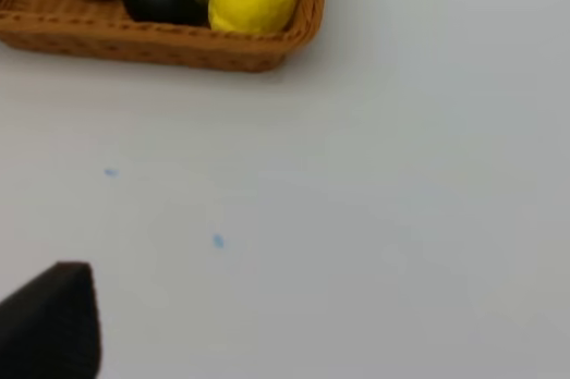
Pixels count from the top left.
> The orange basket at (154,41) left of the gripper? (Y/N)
Y
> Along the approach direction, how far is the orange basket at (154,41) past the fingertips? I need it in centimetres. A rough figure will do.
38 centimetres
